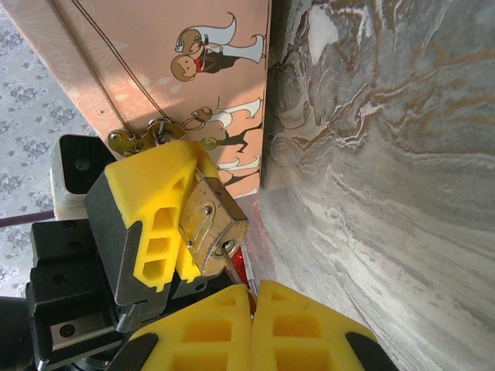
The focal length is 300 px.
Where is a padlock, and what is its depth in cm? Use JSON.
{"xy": [215, 226], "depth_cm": 11.3}
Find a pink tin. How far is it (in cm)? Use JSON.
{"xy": [155, 62], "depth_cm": 11.7}
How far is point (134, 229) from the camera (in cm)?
11.6
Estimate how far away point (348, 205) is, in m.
0.116
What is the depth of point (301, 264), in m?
0.200
